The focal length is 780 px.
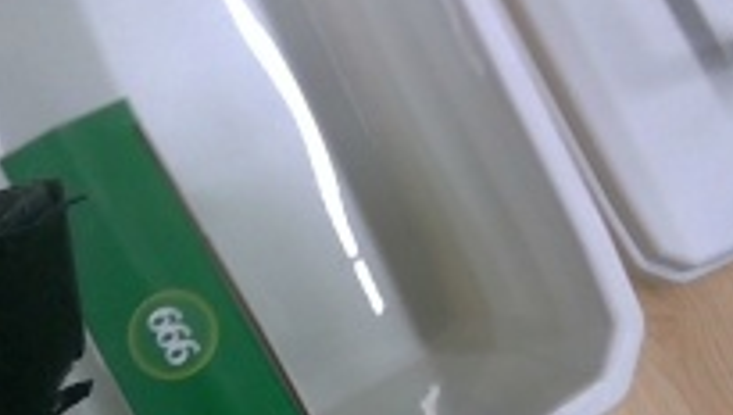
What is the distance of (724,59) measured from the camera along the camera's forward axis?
0.979ft

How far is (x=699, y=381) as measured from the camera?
0.313m

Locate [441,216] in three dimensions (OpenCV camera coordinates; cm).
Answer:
(3.0, 0.3, 30.6)

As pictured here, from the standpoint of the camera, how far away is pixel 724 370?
1.035ft

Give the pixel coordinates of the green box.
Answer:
(191, 377)

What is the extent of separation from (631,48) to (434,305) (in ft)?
0.411

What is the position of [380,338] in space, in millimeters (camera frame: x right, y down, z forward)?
(6, 49, 297)

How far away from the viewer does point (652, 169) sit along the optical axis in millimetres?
290

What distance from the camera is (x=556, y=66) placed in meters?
0.293

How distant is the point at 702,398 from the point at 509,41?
0.200m

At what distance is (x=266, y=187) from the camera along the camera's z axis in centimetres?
29.8

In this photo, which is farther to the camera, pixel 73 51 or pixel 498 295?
pixel 73 51

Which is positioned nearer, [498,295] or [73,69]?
[498,295]

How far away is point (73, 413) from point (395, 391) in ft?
0.373

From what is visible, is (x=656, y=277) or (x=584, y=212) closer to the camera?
(x=584, y=212)

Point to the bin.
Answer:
(391,91)

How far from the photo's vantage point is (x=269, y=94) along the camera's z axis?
0.991 feet

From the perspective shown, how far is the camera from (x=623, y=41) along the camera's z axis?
0.965 feet

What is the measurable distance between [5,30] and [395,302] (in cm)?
17.9
